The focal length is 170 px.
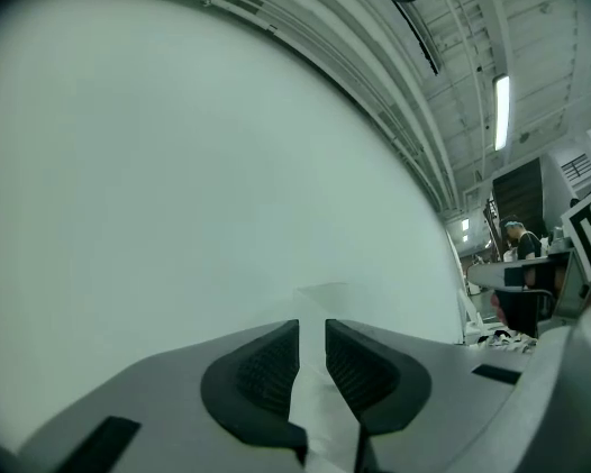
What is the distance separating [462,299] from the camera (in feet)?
4.976

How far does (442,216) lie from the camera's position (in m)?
3.339

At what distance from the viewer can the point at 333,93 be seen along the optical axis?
97.2 centimetres

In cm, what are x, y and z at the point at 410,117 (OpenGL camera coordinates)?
(102.1, 109.6, -114.9)

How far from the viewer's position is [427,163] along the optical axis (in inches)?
70.33

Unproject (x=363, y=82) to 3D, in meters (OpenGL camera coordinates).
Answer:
(0.507, 1.221, -0.997)

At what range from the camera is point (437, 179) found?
1.978 meters

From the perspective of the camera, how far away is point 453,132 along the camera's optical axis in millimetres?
1545

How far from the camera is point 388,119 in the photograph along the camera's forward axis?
4.252ft

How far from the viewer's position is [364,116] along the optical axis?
1307mm

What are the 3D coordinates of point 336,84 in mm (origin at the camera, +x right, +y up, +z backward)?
(309, 1244, -1086)

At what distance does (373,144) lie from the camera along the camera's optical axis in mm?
1082
